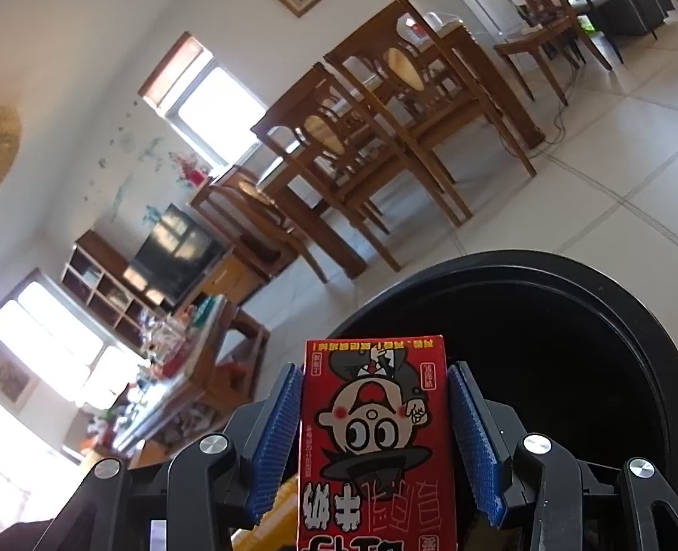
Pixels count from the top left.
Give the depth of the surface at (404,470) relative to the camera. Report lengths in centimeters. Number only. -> 10
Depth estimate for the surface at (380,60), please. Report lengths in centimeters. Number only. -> 132
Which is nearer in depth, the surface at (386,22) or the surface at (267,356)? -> surface at (386,22)
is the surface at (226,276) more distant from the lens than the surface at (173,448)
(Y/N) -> Y
